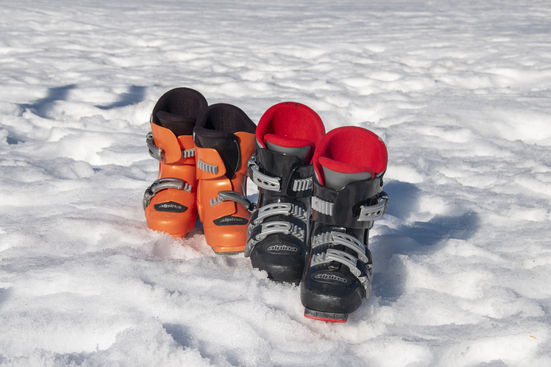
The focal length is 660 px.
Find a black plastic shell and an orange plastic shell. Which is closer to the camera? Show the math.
Black plastic shell: pixel (348, 202), depth ≈ 96.5 cm
Orange plastic shell: pixel (223, 208), depth ≈ 116.3 cm
Comparison: 96.5 < 116.3
Closer: black plastic shell
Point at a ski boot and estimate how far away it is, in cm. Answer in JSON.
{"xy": [343, 221], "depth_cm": 97.9}
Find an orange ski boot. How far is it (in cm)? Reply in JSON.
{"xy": [224, 175], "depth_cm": 118.3}
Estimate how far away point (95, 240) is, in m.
1.15
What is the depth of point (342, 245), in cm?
99.4
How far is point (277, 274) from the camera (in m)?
1.02
